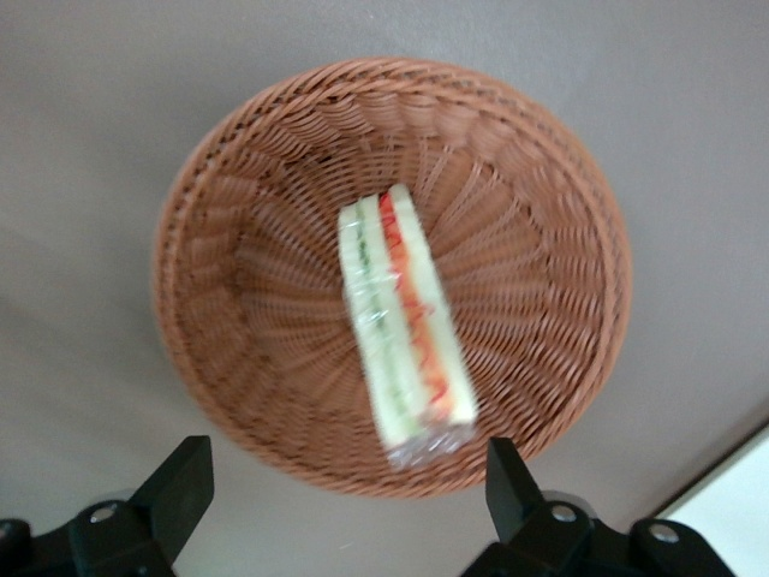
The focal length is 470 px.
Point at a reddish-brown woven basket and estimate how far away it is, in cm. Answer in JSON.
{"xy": [228, 361], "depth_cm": 33.0}
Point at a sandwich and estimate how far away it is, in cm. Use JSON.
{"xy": [401, 325], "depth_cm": 24.6}
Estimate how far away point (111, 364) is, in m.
0.378
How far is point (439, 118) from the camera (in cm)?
26.1
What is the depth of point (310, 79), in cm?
23.6
